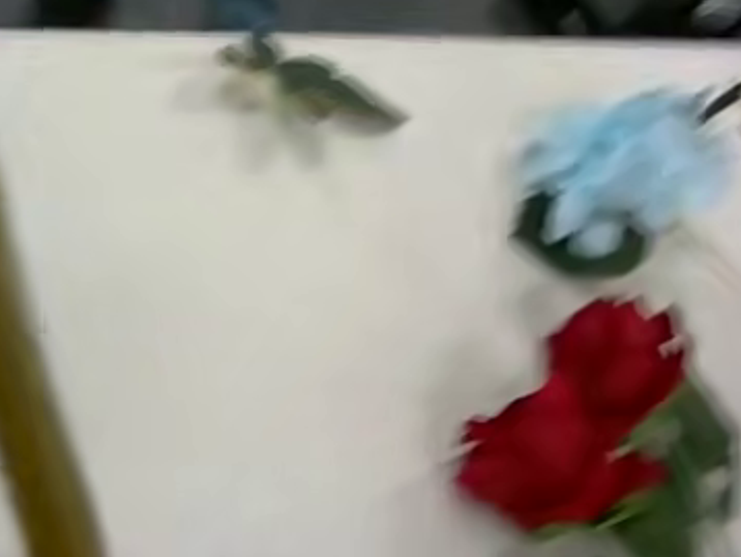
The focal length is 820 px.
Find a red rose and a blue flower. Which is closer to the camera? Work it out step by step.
Red rose: at (549, 456), depth ≈ 36.5 cm
Blue flower: at (653, 162), depth ≈ 53.3 cm
Compare the depths: 36.5 < 53.3
Closer: red rose
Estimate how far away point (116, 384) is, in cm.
36.0
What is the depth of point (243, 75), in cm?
52.4
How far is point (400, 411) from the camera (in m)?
0.420
